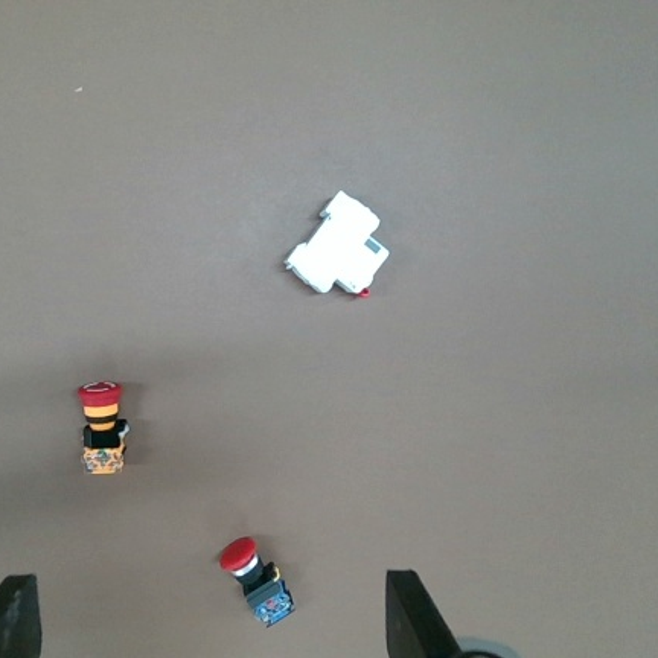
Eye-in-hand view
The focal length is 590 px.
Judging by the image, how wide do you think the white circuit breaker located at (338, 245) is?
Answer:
2.5 inches
